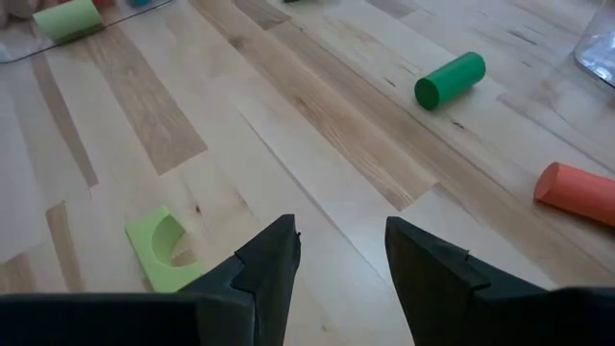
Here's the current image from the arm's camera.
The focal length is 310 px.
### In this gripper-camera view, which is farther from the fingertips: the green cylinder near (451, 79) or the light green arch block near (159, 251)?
The green cylinder

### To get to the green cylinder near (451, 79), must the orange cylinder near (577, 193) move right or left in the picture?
Left

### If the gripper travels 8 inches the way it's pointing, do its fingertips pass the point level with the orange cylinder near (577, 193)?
Yes

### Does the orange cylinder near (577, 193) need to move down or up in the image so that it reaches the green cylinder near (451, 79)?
Up

